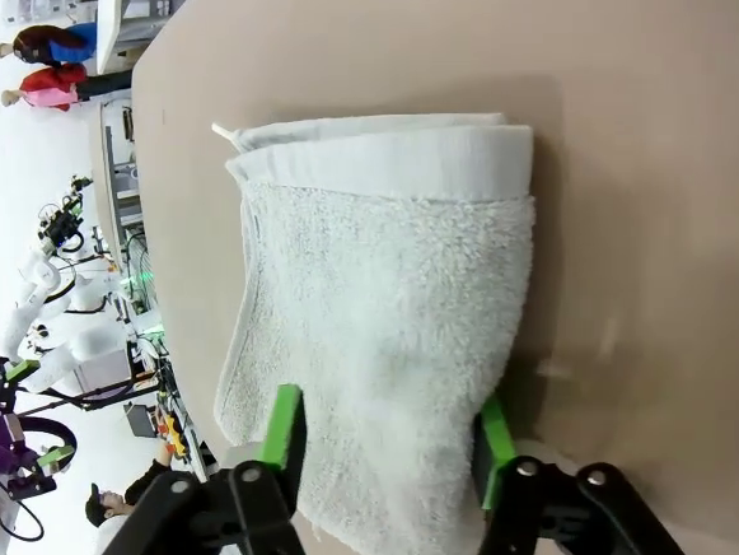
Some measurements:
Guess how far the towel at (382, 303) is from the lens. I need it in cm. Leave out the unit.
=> 13.6
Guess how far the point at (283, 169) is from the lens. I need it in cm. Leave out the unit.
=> 17.9
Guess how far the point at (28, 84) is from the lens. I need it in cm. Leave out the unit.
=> 347.1
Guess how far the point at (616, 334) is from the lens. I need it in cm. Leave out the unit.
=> 10.9
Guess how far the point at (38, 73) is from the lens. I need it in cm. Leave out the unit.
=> 349.8
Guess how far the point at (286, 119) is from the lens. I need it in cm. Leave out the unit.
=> 22.4
